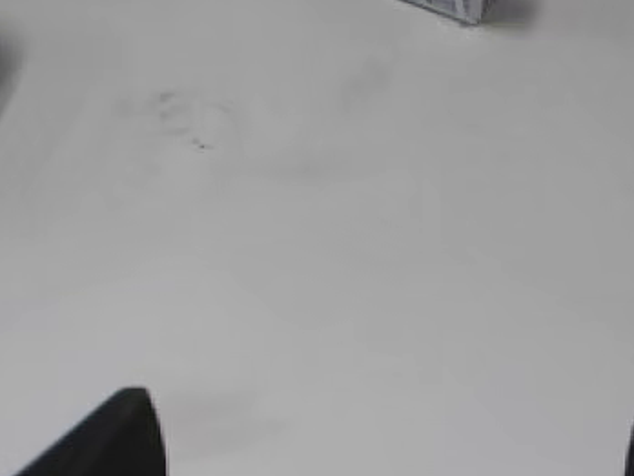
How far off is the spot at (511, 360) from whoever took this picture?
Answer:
It's roughly 348 mm from the lens.
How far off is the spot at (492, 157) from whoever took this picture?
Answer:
It's roughly 429 mm from the lens.
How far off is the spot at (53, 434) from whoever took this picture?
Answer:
It's roughly 338 mm from the lens.
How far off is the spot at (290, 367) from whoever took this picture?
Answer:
It's roughly 351 mm from the lens.
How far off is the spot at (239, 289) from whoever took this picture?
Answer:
It's roughly 379 mm from the lens.
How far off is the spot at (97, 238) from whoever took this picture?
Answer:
It's roughly 401 mm from the lens.
